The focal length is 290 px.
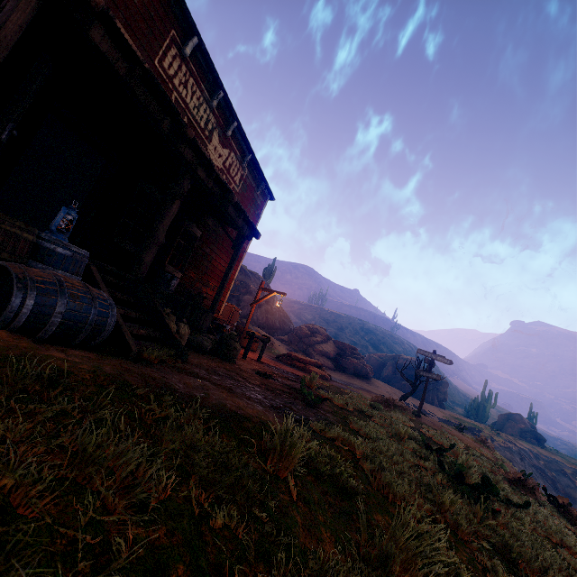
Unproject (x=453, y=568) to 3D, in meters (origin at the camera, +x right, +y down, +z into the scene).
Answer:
(1.31, 2.22, 2.29)

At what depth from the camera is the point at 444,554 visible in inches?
93.2

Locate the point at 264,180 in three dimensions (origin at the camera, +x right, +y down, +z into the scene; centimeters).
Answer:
(-103, -466, 1248)

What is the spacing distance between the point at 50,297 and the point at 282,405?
3.31 m

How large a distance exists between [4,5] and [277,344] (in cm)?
2375

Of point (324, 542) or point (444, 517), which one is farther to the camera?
point (444, 517)

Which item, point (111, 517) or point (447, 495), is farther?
point (447, 495)

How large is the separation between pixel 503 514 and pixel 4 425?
6289 mm

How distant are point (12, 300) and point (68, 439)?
5.40 ft

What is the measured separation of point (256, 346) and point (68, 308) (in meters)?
12.8

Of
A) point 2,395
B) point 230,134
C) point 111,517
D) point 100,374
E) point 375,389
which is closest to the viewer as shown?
point 111,517

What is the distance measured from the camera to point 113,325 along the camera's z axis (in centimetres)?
317

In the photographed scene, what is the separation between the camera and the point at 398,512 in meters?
2.86

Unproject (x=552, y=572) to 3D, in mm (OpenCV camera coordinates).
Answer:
(2940, 3162, 3217)

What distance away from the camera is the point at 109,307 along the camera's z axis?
10.2 feet

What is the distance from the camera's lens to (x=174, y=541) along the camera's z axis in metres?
1.14

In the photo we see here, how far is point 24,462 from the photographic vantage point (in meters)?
1.05

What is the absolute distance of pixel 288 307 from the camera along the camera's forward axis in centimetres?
6856

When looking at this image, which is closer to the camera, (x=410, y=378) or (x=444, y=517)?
(x=444, y=517)

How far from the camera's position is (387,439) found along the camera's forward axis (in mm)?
5285

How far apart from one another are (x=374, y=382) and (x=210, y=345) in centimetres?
2452

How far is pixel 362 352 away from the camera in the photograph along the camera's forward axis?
193ft

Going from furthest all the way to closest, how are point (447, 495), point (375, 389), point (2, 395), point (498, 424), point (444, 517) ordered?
point (498, 424)
point (375, 389)
point (447, 495)
point (444, 517)
point (2, 395)
